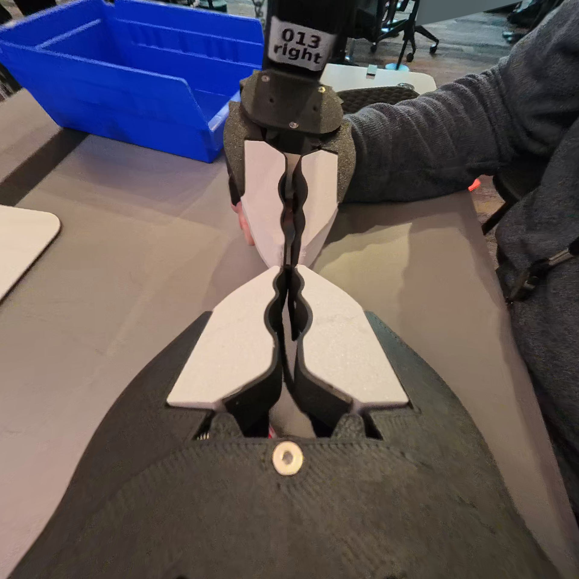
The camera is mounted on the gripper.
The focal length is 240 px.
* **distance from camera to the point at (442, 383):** 6.8 cm
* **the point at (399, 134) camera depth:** 26.8 cm
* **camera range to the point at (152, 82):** 26.5 cm
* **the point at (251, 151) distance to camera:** 15.8 cm
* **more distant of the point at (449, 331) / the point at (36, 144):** The point at (36, 144)
